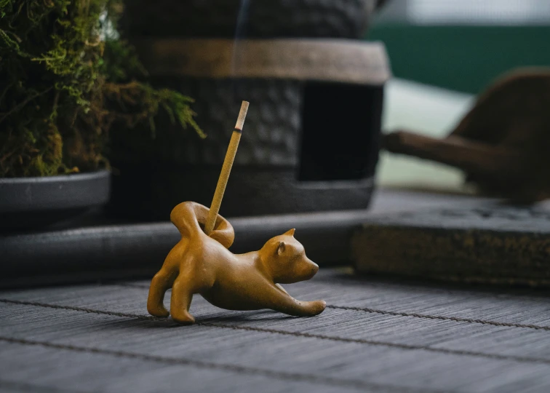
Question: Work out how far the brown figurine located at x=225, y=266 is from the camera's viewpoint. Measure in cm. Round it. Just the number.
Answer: 39

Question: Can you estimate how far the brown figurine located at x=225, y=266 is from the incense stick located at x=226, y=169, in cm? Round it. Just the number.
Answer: 3

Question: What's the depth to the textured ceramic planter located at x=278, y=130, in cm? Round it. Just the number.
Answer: 53

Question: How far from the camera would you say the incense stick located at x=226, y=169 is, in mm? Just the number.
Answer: 391

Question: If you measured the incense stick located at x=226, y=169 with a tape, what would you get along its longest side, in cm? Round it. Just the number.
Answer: 4

